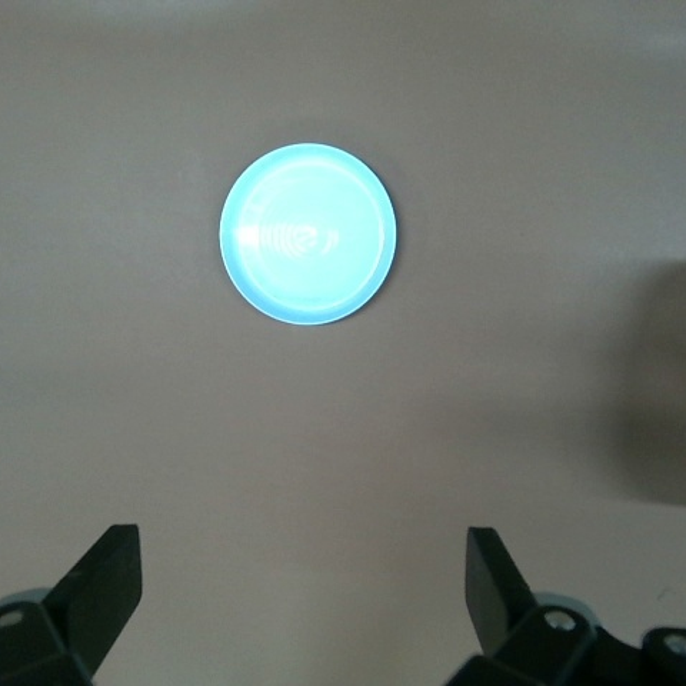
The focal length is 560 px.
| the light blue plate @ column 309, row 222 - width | 18 centimetres |
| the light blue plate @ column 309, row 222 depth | 58 centimetres |
